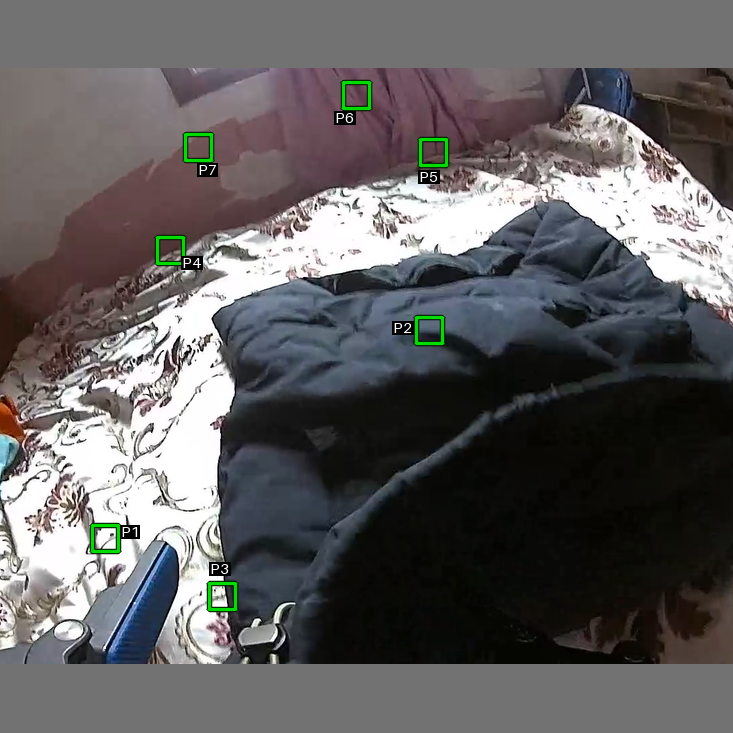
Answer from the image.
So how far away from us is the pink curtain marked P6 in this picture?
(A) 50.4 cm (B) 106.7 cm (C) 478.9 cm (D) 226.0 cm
B
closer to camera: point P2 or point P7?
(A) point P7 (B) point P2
B
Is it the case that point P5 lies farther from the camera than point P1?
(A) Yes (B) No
A
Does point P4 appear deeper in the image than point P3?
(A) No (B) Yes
B
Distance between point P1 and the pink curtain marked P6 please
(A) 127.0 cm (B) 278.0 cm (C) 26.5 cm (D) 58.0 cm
A
